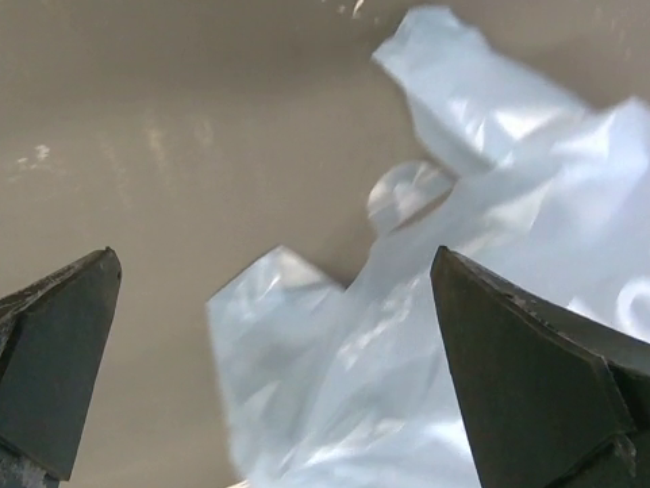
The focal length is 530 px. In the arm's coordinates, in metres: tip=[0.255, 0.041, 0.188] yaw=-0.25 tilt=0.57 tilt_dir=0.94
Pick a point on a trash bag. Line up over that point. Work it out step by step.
Trash bag: at (587, 206)
Going straight down, the gripper lands at: (207, 129)
Gap right in the image ≈ 0.195 m
Gap up in the image ≈ -0.031 m
Image right, in the arm's axes = (cos(yaw), sin(yaw)) = (cos(-0.25), sin(-0.25)) = (0.969, -0.247)
Image up, in the arm's axes = (-sin(yaw), cos(yaw)) = (0.247, 0.969)
Move = gap right × image right + gap up × image up = 0.195 × (0.969, -0.247) + (-0.031) × (0.247, 0.969) = (0.181, -0.078) m
New position = tip + move = (0.255, 0.041) + (0.181, -0.078) = (0.436, -0.037) m
Length of the move = √(0.181² + (-0.078)²) = 0.197 m
Lined up to begin with (within 0.02 m)? 0.197 ≥ 0.02, so no
